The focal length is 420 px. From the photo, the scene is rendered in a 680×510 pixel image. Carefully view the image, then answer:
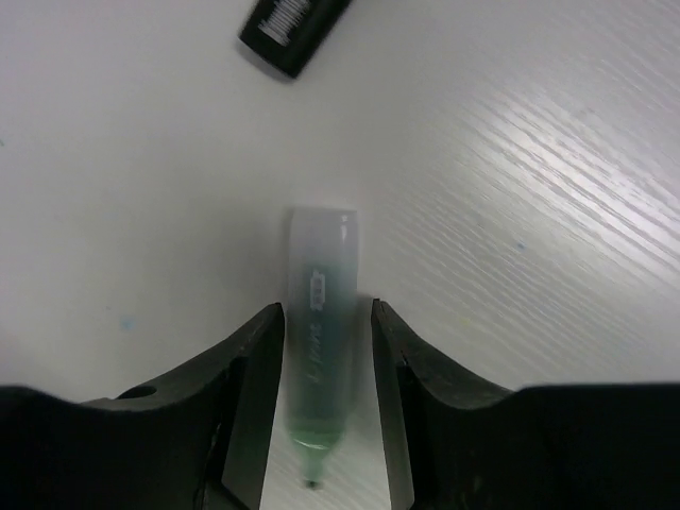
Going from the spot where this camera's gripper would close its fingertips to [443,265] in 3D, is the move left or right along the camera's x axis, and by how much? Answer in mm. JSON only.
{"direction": "right", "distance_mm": 41}

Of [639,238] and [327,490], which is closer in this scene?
[639,238]

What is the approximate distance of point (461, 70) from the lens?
137mm

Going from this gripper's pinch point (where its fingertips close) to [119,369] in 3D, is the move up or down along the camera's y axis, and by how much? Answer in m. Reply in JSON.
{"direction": "down", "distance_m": 0.024}

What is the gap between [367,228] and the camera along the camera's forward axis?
0.147 m

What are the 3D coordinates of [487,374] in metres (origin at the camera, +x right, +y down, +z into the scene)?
(0.052, 0.042, 0.151)

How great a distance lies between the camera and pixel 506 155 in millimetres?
140

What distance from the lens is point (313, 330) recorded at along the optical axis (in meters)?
0.143

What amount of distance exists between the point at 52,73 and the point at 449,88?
14.1cm

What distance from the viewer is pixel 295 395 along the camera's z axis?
14.5cm

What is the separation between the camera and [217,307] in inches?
6.16

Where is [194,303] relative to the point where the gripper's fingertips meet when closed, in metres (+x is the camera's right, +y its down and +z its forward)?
(-0.050, -0.002, 0.008)

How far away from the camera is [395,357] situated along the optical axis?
94 mm

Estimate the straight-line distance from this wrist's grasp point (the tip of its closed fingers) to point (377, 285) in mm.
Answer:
20

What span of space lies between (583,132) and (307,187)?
94 mm

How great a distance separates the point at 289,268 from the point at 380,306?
0.035 metres

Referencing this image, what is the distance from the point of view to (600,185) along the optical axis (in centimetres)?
13.8

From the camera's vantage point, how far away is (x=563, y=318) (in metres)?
0.146

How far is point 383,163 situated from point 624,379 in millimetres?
114

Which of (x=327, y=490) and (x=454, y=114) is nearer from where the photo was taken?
(x=454, y=114)

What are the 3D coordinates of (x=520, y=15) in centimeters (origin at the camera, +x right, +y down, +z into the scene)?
(5.7, -7.8, 13.3)

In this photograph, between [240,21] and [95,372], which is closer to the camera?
[240,21]

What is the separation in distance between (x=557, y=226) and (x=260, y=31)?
4.56 inches

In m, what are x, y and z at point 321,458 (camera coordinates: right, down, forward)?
(-0.008, 0.076, 0.158)

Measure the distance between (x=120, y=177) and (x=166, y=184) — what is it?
18 mm
